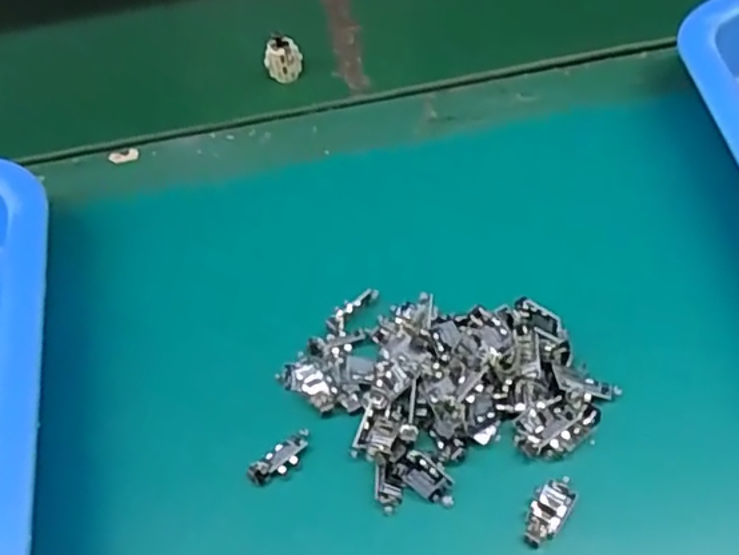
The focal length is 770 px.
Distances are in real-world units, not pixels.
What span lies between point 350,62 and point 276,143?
8.0 cm

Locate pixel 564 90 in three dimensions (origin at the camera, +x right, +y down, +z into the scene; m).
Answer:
(0.105, -0.101, 0.414)

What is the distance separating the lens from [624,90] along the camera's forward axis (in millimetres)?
405

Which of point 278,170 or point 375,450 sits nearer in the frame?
point 375,450

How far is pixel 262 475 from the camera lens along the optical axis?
0.931ft

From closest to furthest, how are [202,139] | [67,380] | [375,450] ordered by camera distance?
[375,450] < [67,380] < [202,139]

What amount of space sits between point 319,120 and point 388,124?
38 mm

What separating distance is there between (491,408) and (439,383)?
0.02 m

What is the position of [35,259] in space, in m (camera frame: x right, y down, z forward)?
(-0.137, -0.007, 0.314)

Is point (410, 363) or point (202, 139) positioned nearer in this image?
point (410, 363)

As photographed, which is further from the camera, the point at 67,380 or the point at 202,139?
the point at 202,139

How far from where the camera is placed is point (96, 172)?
408 millimetres

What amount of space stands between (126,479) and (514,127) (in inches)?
10.08

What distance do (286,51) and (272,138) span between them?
5.8 centimetres

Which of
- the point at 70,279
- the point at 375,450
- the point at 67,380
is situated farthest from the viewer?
the point at 70,279

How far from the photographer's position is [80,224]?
1.296 ft

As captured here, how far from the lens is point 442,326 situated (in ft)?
1.00

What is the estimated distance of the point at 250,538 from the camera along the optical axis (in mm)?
331

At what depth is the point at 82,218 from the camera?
0.40 m

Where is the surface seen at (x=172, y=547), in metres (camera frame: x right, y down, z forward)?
(-0.080, 0.110, 0.313)

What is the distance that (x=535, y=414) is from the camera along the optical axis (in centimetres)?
28.9

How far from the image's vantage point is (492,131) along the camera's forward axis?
0.41 m

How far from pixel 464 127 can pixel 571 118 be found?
0.182 ft
